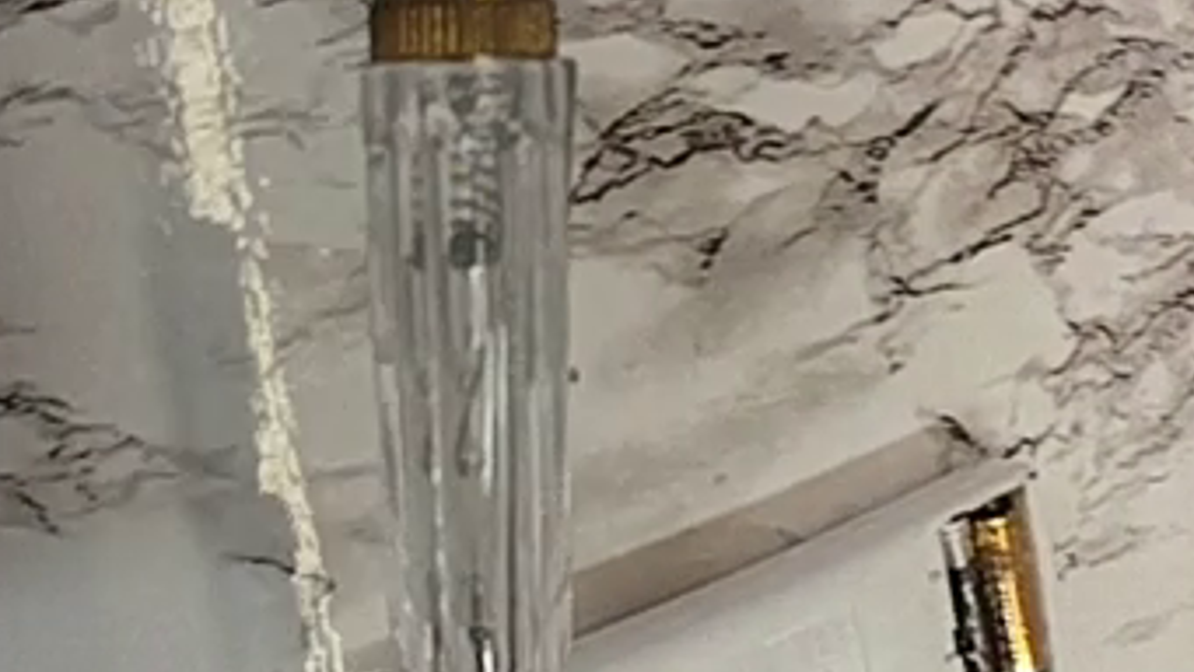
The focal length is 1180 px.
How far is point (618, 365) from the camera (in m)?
0.189
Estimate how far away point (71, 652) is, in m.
0.158
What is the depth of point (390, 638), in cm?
17.3
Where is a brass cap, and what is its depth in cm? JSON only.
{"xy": [435, 5], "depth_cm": 7.6}
